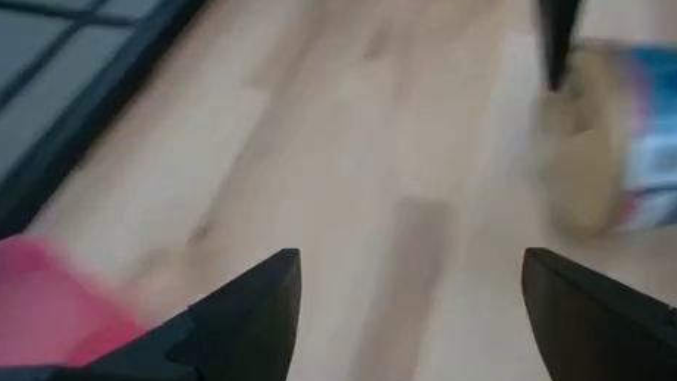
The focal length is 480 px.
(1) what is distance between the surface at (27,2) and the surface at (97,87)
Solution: About 218.2 cm apart.
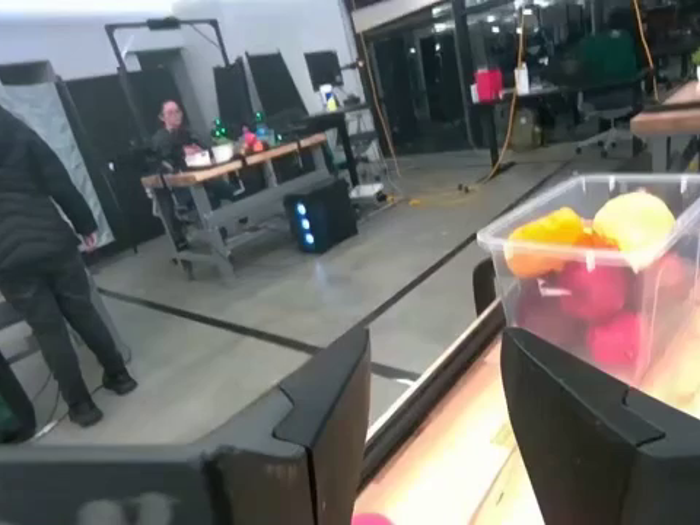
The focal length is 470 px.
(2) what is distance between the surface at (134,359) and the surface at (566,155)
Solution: About 420.4 cm apart.
